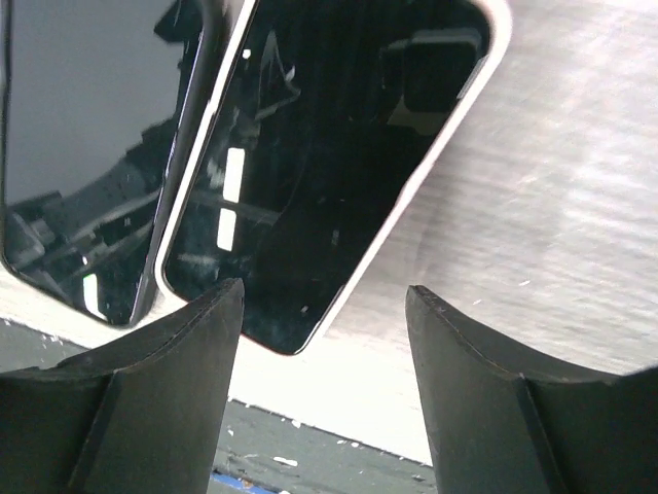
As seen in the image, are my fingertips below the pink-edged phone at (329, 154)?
Yes

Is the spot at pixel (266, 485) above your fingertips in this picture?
No

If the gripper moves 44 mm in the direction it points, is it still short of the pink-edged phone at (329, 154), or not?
No

